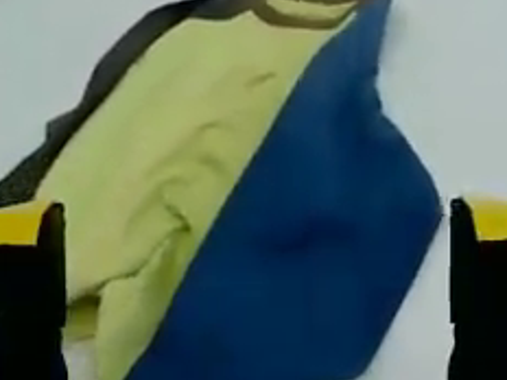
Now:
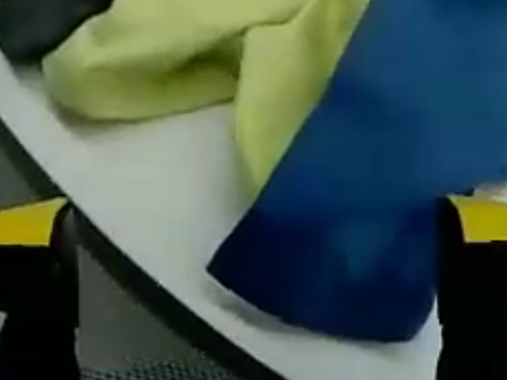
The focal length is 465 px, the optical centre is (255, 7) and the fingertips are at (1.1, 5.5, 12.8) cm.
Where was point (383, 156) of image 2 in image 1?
[213, 376]
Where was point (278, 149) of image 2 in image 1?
[126, 373]
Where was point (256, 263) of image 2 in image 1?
out of view
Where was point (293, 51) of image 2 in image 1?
[139, 298]
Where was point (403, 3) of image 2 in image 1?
[230, 249]
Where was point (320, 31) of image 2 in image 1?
[165, 278]
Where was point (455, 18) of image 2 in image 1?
[281, 255]
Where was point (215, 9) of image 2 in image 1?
[82, 265]
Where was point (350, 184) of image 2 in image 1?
out of view
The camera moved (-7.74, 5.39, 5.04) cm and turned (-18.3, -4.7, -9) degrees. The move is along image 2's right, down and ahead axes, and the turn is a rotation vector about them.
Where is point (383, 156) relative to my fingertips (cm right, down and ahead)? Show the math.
Same point in image 1: (213, 376)
Lens distortion: too large to triangulate
Depth ≈ 15.1 cm
Right of the camera ≈ 4.5 cm
Down from the camera ≈ 5.2 cm
From the fingertips = (right, down, depth) − fingertips = (4.5, 5.2, 15.1) − (1.1, 5.5, 12.8) = (3.4, -0.3, 2.3) cm
Between the fingers? no
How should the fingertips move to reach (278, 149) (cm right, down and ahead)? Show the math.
Same point in image 1: (126, 373)
Lens distortion: too large to triangulate
Depth ≈ 17.2 cm
Right of the camera ≈ 0.9 cm
Down from the camera ≈ 5.5 cm
From the fingertips = (right, down, depth) − fingertips = (0.9, 5.5, 17.2) − (1.1, 5.5, 12.8) = (-0.2, 0.0, 4.4) cm
Between the fingers? no
